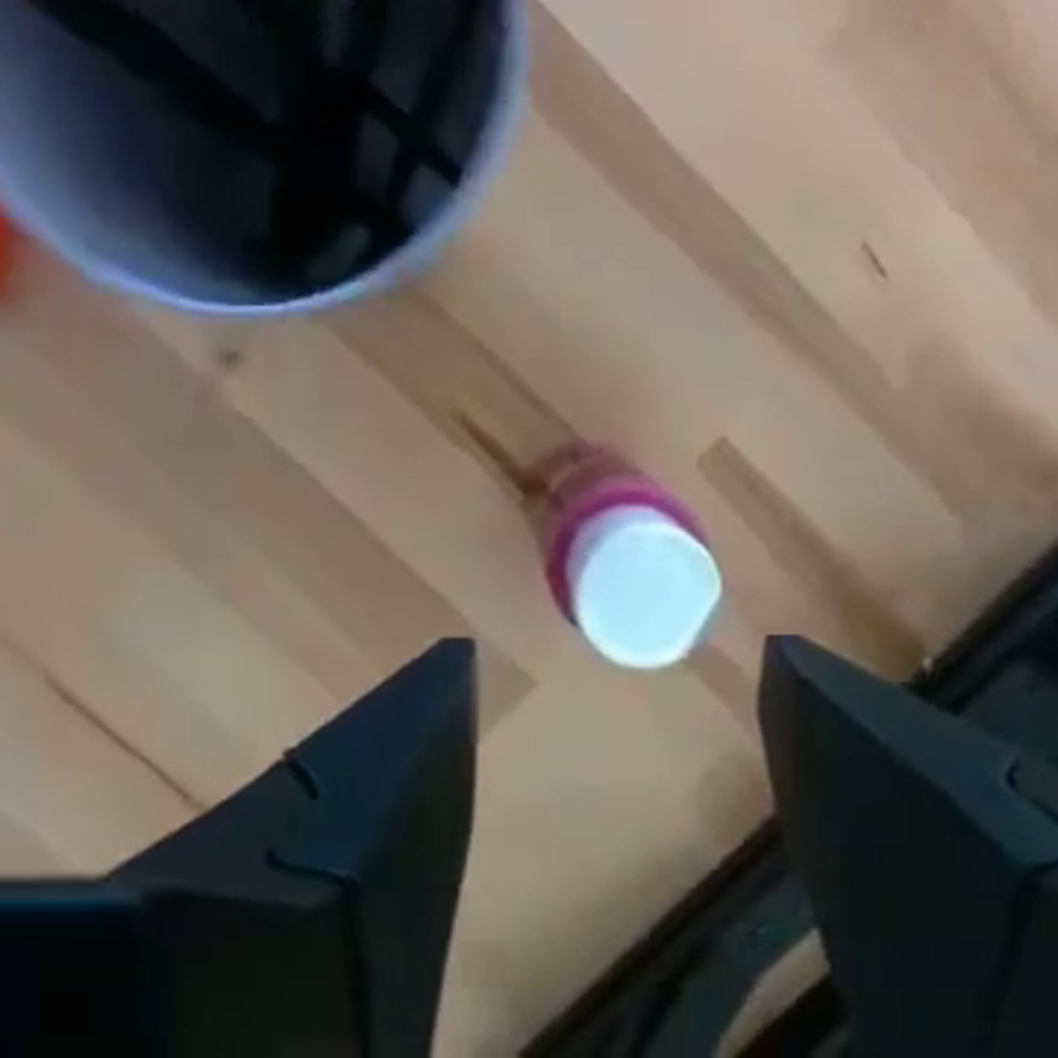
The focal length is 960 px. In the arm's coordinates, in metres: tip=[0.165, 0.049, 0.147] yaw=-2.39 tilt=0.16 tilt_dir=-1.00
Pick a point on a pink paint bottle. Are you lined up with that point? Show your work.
Pink paint bottle: pixel (630, 568)
Where the gripper would land: (600, 558)
Gap right in the image ~ 0.005 m
Gap up in the image ~ -0.002 m
Image right, in the arm's axes = (cos(yaw), sin(yaw)) = (cos(-2.39), sin(-2.39)) = (-0.731, -0.683)
Image up, in the arm's axes = (-sin(yaw), cos(yaw)) = (0.683, -0.731)
Move = gap right * image right + gap up * image up = 0.005 * (-0.731, -0.683) + (-0.002) * (0.683, -0.731) = (-0.005, -0.002) m
Target = tip + move = (0.165, 0.049) + (-0.005, -0.002) = (0.160, 0.047) m
Distance to move = sqrt((-0.005)**2 + (-0.002)**2) = 0.005 m
Lined up (within 0.02 m)? 0.005 < 0.02, so yes
